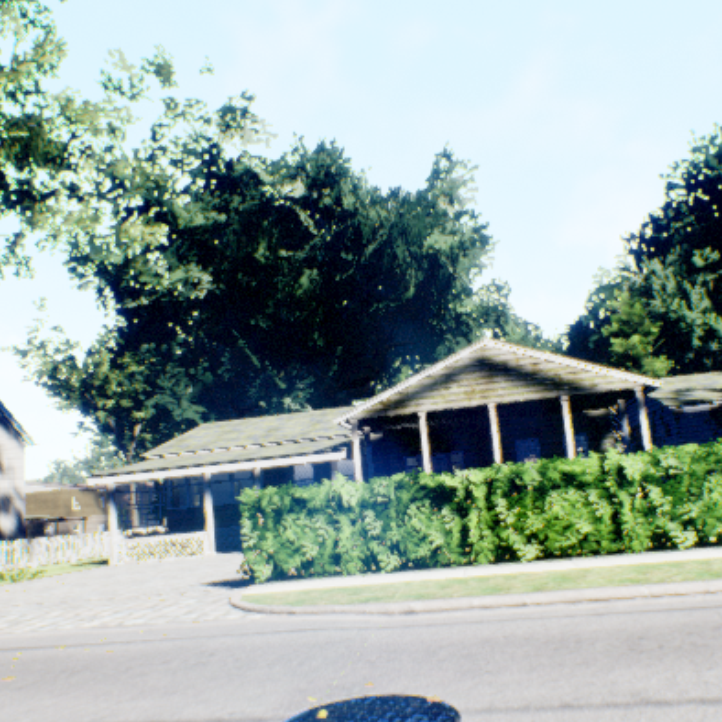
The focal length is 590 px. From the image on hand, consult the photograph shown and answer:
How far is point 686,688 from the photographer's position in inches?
133

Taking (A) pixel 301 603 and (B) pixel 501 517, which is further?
(B) pixel 501 517

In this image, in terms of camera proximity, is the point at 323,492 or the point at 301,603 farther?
the point at 323,492

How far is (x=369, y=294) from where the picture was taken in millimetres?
56415

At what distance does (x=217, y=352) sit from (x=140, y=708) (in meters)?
54.5

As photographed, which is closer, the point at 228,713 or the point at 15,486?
the point at 228,713

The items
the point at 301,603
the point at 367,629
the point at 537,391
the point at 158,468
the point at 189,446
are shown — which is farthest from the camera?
the point at 189,446

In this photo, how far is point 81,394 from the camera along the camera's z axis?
159 feet

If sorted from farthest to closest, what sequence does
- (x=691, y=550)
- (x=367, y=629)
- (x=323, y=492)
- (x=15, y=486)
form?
(x=15, y=486) > (x=323, y=492) > (x=691, y=550) > (x=367, y=629)

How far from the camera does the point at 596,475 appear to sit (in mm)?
9910

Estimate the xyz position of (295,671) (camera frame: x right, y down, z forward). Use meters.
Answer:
(-0.54, 2.60, 4.68)

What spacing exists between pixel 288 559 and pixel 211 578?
12.7 feet

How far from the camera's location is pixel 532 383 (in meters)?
20.4

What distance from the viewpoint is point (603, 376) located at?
19947mm

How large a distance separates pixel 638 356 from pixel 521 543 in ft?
121

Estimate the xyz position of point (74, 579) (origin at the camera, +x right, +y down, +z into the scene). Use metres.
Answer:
(-8.29, 6.42, 16.96)

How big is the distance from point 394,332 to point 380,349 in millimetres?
7289

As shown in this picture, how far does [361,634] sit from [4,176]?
79.0 ft

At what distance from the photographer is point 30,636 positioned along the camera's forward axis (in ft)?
24.9

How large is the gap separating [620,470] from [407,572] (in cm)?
416

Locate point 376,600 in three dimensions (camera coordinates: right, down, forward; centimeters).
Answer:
(21, 312, 733)

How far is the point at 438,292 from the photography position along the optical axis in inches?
2163

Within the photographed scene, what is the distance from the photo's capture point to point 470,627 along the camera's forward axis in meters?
5.71
